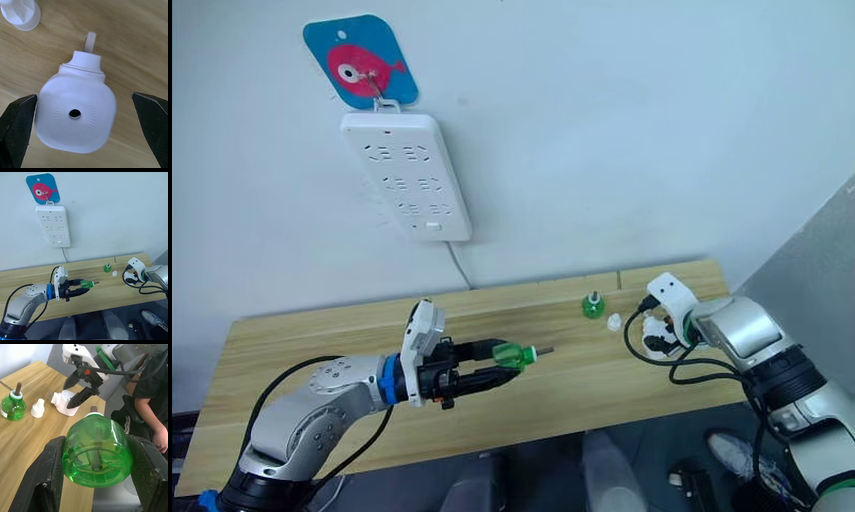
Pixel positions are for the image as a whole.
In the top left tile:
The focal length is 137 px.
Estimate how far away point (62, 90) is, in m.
0.087
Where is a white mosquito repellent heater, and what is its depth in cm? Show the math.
Pixel: (75, 113)
Opposite edges: (69, 151), (89, 32)
Span in pixels = sqrt((89 - 69)^2 + (151 - 32)^2) = 121 px
Actual span: about 7.9 cm
Distance from the camera = focal length * actual span / span in pixels = 137 * 7.9 / 121 = 8.9 cm
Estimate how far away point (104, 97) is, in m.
0.088
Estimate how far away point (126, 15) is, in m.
0.119
